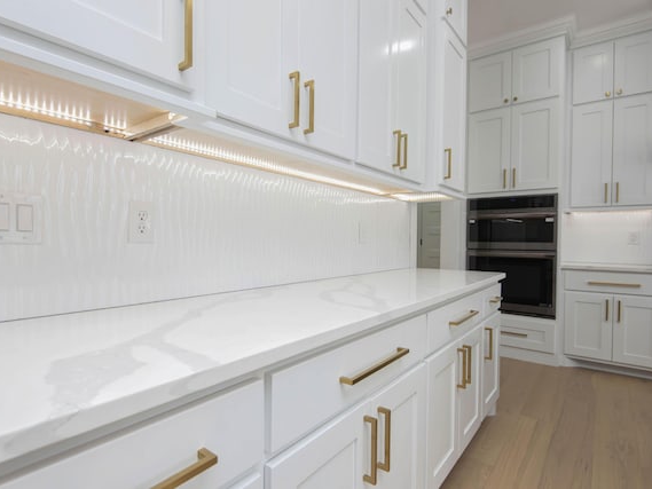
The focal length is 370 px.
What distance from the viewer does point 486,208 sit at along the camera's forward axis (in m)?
3.32

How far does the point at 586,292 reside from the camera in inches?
118

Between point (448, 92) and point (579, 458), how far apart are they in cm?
191

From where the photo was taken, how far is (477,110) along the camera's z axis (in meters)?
3.44

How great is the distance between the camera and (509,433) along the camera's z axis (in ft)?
6.61

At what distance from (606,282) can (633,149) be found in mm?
1072

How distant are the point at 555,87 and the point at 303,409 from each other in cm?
345

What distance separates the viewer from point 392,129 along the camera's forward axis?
1529mm

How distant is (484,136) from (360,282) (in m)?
2.53

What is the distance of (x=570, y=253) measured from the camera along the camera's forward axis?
136 inches

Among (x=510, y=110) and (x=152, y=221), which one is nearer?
(x=152, y=221)

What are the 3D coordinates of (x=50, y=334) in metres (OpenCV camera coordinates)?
(-0.50, 0.16, 0.65)

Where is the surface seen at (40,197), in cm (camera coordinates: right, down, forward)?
(-63, -10, 79)

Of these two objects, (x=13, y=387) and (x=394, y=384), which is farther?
(x=394, y=384)

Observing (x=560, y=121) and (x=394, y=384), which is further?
(x=560, y=121)

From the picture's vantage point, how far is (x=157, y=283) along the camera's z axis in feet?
3.26

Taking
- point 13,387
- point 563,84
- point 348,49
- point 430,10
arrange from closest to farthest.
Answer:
point 13,387 → point 348,49 → point 430,10 → point 563,84

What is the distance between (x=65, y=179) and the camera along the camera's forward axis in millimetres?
830

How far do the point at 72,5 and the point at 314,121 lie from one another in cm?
64

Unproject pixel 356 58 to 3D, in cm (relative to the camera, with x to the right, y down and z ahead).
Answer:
(11, -65, 129)

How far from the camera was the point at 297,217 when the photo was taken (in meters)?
1.47

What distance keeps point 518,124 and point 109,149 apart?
3305mm

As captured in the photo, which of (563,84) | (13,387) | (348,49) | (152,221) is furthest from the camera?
(563,84)
